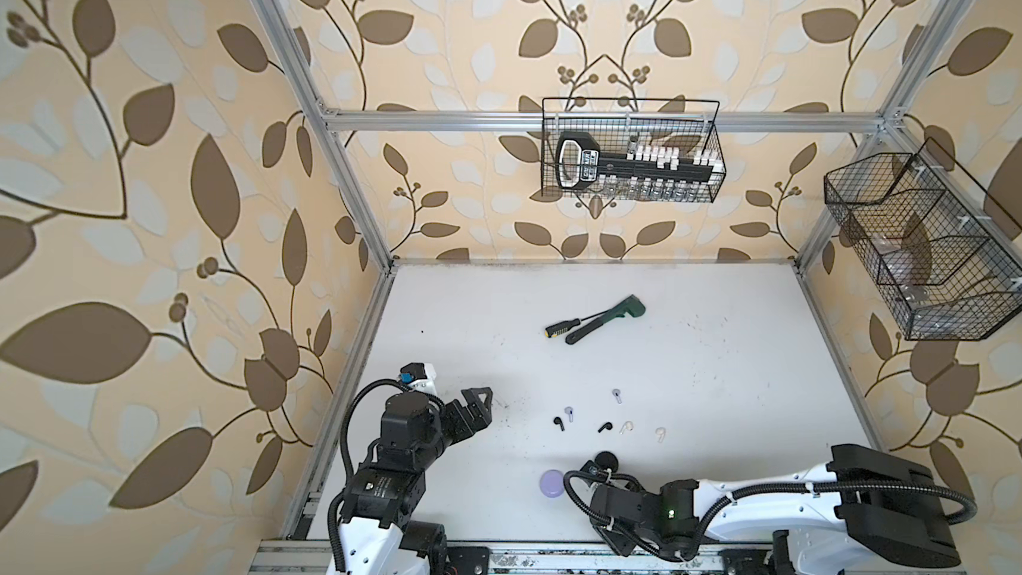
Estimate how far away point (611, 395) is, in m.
0.969
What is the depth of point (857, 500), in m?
0.470
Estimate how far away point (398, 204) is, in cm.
112.2
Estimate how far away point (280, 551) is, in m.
0.786
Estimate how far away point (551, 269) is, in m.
1.217
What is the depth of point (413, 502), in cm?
55.3
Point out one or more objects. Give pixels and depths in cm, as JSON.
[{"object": "green pipe wrench", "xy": [632, 306], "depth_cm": 110.9}, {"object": "black yellow screwdriver", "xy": [551, 332], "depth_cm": 105.1}]
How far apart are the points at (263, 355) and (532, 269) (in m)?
0.651
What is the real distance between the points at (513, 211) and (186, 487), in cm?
81.8
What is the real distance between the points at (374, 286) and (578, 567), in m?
0.894
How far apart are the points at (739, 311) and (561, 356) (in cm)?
46.7
